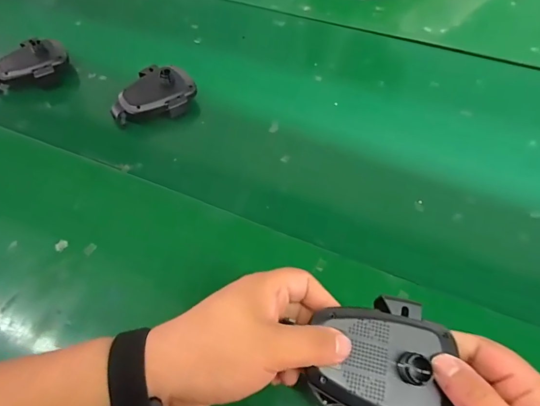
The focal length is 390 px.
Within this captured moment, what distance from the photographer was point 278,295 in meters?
0.280

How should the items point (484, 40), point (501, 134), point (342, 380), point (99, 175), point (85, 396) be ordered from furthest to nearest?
1. point (484, 40)
2. point (501, 134)
3. point (99, 175)
4. point (342, 380)
5. point (85, 396)

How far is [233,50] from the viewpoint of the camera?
1.992 feet

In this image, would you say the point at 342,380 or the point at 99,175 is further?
the point at 99,175

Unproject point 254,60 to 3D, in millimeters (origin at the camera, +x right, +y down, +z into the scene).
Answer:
(-26, -229, 603)

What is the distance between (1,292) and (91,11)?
20.49 inches

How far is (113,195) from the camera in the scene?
42.2cm

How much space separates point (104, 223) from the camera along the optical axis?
16.28 inches

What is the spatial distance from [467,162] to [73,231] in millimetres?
531

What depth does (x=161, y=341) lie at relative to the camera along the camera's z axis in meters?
0.240

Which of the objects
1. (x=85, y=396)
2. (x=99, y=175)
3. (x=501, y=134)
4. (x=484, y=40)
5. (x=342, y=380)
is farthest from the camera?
(x=484, y=40)

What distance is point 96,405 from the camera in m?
0.225

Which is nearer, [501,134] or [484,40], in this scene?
[501,134]

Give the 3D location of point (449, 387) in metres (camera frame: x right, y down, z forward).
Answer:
(0.109, 0.112, 0.257)

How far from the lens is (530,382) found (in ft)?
0.844

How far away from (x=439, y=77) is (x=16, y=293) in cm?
61.0

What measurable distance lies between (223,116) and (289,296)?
345mm

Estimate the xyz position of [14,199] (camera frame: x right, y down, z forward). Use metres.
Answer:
(-0.292, -0.005, 0.419)

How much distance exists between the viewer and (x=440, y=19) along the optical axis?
65.3 cm

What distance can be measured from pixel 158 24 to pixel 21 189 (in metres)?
0.377

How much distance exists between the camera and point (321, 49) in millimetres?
625

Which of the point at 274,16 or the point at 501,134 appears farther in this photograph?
the point at 274,16

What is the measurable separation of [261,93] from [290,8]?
198mm
